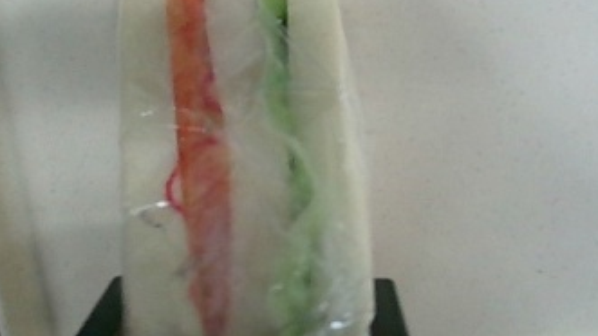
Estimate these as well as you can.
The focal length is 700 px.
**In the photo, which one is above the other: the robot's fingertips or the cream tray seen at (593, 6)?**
the cream tray seen at (593, 6)

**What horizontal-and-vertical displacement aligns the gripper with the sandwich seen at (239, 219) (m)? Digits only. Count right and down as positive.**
+0.000, -0.035

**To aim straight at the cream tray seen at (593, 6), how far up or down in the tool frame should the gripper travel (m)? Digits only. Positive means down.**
-0.069

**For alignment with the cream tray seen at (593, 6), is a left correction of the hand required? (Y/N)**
N

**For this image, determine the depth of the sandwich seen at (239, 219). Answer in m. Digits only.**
0.125

